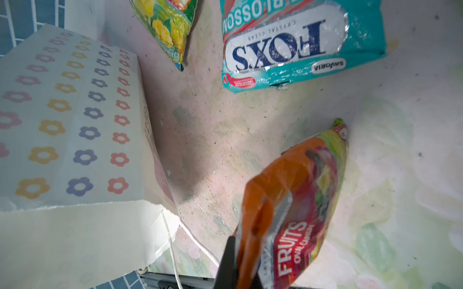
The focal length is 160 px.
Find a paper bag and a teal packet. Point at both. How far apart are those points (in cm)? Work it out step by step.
Paper bag: pixel (85, 196), depth ≈ 11.4 cm
Teal packet: pixel (290, 41), depth ≈ 12.0 cm
Offset across the image ≈ 17.9 cm
Depth offset = 12.0 − 11.4 = 0.6 cm
Distance = √(offset across the image² + depth offset²) = √(17.9² + 0.6²) = 17.9 cm
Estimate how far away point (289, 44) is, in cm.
12.2
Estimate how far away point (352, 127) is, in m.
0.140
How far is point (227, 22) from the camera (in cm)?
14.0
